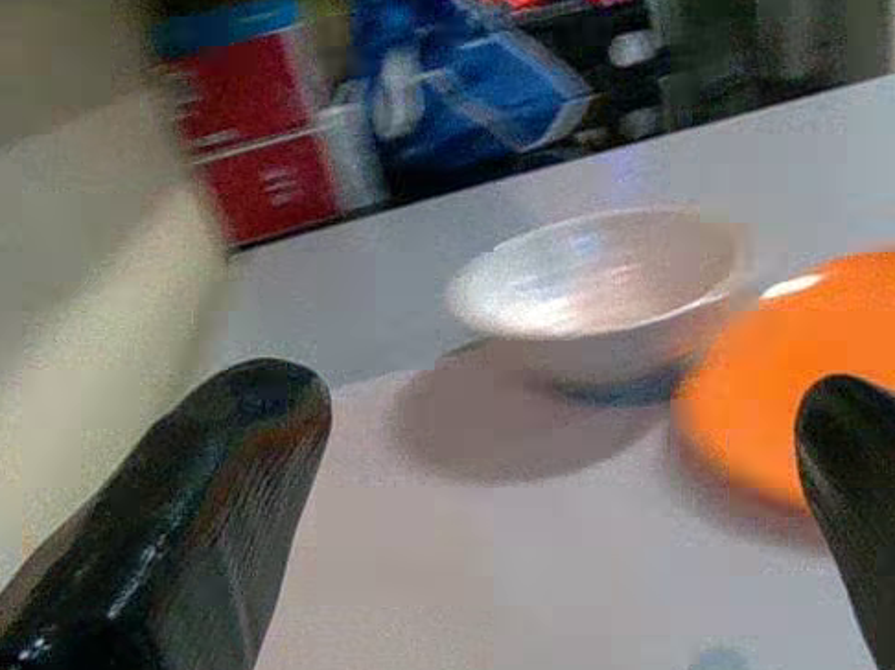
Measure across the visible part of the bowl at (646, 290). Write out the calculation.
True size ≈ 13.5 cm
Edge pixels: (474, 330), (743, 268)
Apparent size = √((743 - 474)² + (330 - 268)²) = 276 px
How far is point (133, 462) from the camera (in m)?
0.070
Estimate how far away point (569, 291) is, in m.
0.451
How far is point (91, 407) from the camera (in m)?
0.455
